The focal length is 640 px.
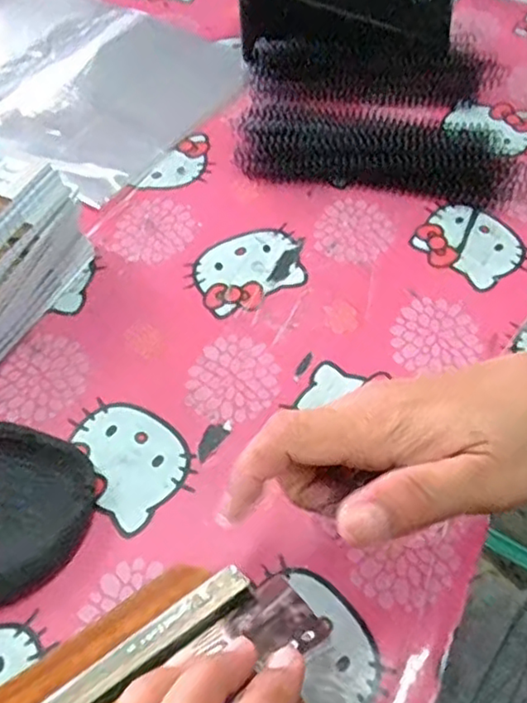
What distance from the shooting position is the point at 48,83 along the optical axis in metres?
0.605

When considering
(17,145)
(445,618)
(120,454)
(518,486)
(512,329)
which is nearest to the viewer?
(518,486)

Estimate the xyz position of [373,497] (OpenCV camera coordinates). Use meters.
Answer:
(0.036, 0.048, 0.211)

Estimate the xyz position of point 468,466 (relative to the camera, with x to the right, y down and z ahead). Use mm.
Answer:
(68, 38, 212)

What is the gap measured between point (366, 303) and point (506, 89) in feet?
0.931

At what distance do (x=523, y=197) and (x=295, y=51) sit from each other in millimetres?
250

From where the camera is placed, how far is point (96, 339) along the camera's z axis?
45.5 centimetres

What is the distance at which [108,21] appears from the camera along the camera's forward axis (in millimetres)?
660

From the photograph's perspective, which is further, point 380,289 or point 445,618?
point 380,289

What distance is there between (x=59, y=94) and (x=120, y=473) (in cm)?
39.1

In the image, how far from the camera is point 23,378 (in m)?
0.440

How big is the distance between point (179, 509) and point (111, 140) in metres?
0.360

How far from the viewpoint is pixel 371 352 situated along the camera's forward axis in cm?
44.4

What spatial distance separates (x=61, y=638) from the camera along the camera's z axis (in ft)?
1.150

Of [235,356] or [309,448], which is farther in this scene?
[235,356]

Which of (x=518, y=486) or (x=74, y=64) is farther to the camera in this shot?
(x=74, y=64)

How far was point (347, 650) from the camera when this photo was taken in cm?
34.4

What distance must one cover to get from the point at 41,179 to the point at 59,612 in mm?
263

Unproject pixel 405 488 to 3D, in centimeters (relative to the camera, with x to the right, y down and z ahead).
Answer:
(4.6, 4.5, 20.9)

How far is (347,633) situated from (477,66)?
0.513 meters

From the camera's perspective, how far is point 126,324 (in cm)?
46.1

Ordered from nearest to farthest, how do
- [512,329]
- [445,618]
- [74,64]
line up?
[445,618] < [512,329] < [74,64]

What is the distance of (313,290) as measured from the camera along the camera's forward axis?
0.473 meters
